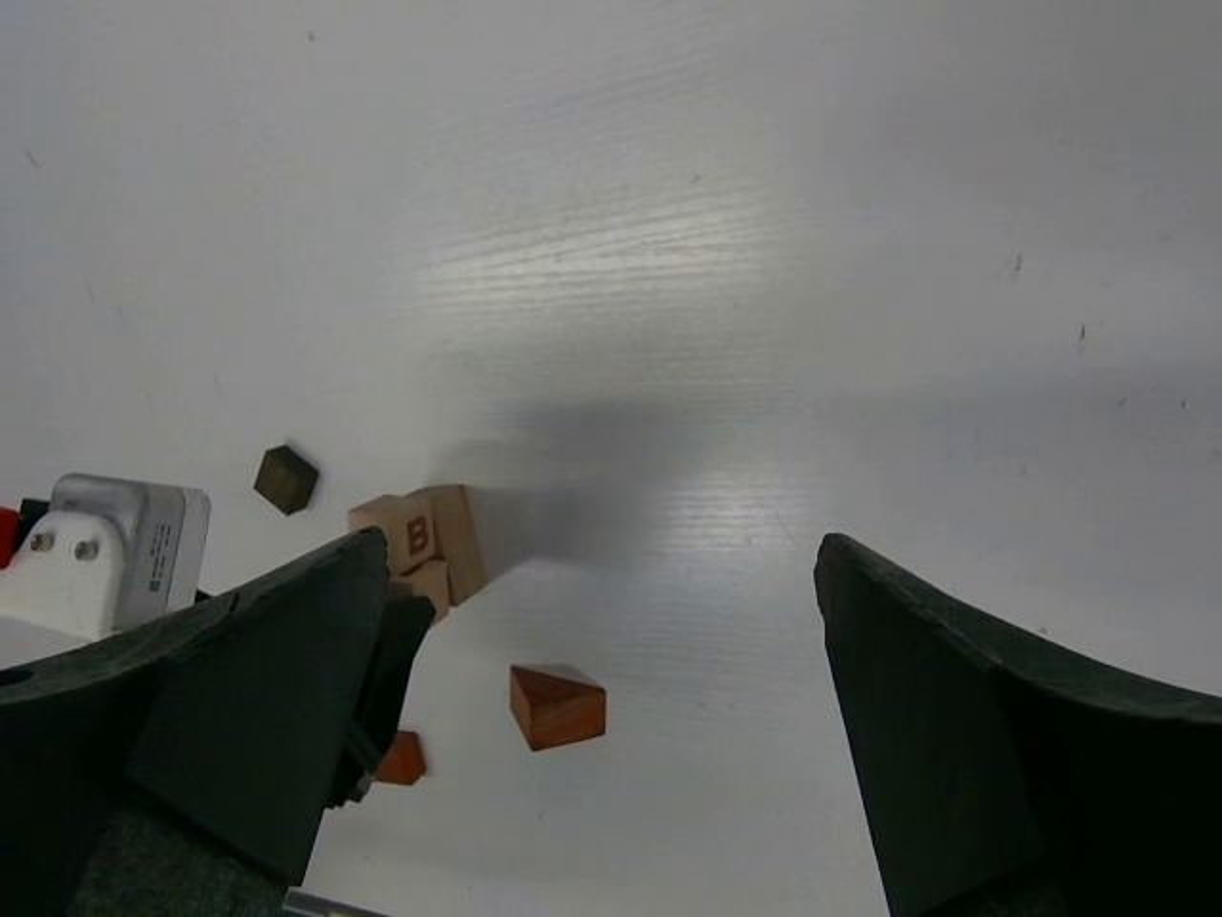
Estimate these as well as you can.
To bring the b-lettered block at (405, 516) to the middle of the view, should the image content be dragged right or left?
Right
A vertical line starts at the photo's centre and slides sideways. To cross the small dark cube at (287, 478) before reaching a side edge, which way should it slide, left or right?
Left
